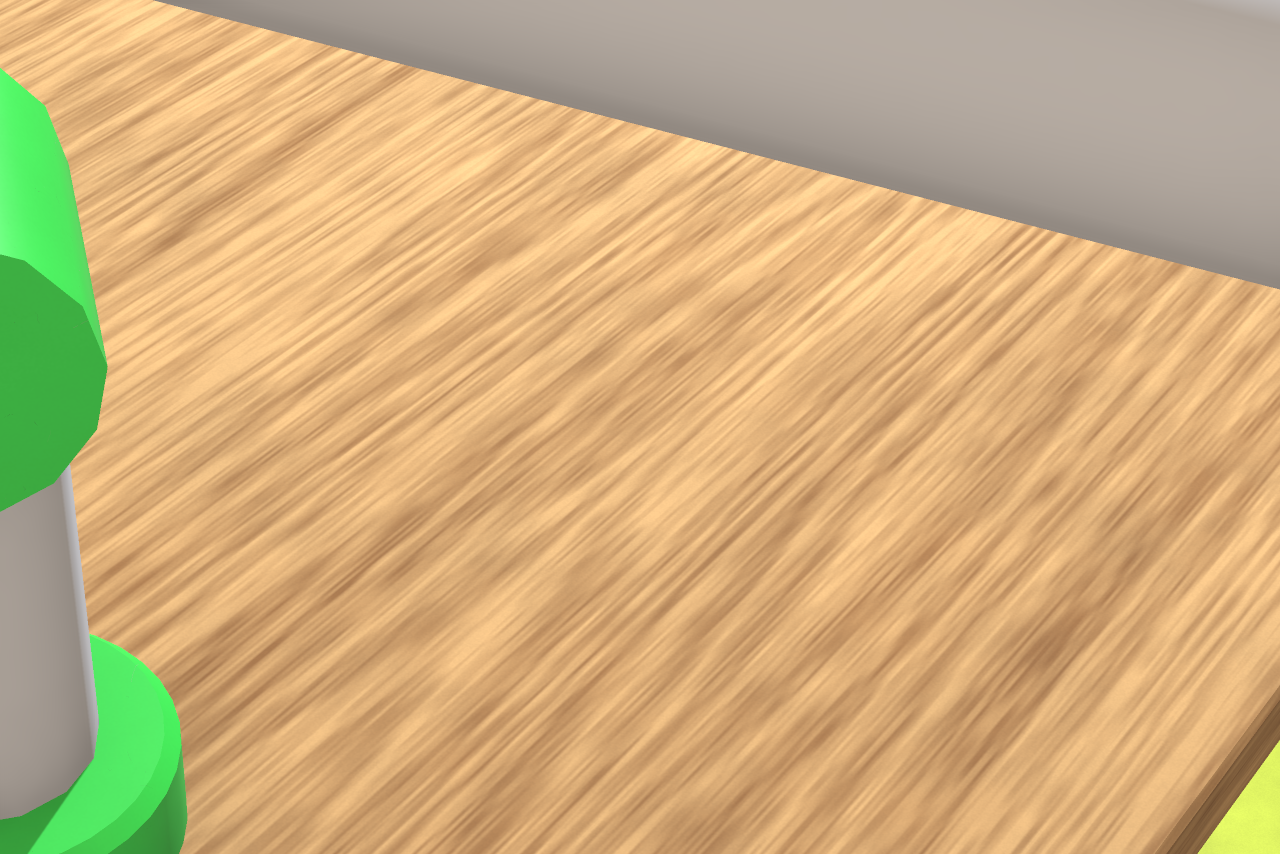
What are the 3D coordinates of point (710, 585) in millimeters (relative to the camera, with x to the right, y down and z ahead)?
(21, 47, 778)

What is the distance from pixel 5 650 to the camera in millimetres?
614

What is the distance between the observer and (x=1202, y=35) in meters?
0.435

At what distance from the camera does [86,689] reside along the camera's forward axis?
64.9 centimetres

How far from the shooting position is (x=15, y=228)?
0.543 m

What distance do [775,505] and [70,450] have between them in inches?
11.52

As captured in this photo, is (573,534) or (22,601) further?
(573,534)

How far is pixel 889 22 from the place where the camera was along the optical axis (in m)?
0.438

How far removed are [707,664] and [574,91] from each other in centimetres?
31.8

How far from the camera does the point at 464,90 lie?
3.257ft

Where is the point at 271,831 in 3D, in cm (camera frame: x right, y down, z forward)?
(-9.7, 10.7, 69.3)

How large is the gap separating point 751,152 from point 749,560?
33.3cm

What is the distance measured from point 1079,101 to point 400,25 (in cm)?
11.7

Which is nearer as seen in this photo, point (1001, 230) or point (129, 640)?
point (129, 640)

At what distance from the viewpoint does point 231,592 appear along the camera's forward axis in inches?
30.14

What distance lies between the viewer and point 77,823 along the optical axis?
64.5 cm

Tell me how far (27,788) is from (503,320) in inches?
11.24

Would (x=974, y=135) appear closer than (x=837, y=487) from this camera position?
Yes

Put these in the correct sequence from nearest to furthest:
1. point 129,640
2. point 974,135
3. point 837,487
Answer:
point 974,135
point 129,640
point 837,487

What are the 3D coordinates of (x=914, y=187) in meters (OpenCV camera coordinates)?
(0.048, -0.042, 0.462)

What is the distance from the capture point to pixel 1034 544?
0.799 metres

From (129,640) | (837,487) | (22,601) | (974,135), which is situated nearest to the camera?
(974,135)

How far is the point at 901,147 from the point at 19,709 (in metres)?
0.286
